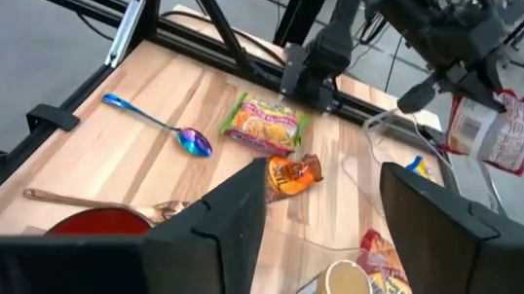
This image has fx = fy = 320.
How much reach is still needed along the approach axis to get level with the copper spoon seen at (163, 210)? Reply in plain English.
Close to 25.5 cm.

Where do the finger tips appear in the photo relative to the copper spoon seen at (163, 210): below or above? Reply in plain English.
The finger tips appear above the copper spoon seen at (163, 210) in the photo.

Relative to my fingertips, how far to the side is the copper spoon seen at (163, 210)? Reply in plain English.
18.9 cm left, approximately.

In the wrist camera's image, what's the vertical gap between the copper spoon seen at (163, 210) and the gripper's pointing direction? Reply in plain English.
Go 20.5 cm down.

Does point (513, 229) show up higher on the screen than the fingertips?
No.

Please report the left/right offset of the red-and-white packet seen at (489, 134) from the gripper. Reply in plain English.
Looks like 23.6 cm right.

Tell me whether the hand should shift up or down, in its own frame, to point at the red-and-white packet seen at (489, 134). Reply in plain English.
It's down.

